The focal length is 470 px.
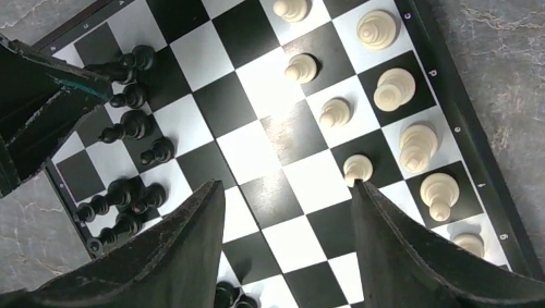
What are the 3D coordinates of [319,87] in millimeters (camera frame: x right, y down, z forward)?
(26, -37, 257)

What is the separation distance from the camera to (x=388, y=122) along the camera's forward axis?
9.80 inches

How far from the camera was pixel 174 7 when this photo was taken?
27.4cm

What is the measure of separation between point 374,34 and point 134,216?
198 mm

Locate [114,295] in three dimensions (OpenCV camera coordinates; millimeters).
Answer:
(-21, 19, 66)

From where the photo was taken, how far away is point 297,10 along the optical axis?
0.796 ft

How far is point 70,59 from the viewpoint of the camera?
310 mm

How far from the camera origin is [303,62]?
24.9 centimetres

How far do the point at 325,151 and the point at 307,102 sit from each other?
0.097 feet

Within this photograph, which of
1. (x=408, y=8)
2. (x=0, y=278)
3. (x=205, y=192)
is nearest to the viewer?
(x=205, y=192)

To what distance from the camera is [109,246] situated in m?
0.332

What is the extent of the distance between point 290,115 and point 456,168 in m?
0.094

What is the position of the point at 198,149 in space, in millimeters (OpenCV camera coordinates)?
(-45, -3, 295)

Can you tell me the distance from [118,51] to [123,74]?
1.7 cm

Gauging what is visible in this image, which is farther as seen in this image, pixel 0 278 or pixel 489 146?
pixel 0 278

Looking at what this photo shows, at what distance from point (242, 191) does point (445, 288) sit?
0.758 ft

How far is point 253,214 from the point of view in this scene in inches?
11.63

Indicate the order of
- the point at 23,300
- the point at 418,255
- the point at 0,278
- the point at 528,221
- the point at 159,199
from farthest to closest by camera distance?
1. the point at 0,278
2. the point at 159,199
3. the point at 528,221
4. the point at 418,255
5. the point at 23,300

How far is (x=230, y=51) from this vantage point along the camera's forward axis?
0.269 metres

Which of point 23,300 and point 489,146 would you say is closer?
point 23,300

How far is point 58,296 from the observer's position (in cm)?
6.4

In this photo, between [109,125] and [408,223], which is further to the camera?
[109,125]

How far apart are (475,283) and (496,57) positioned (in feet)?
0.658
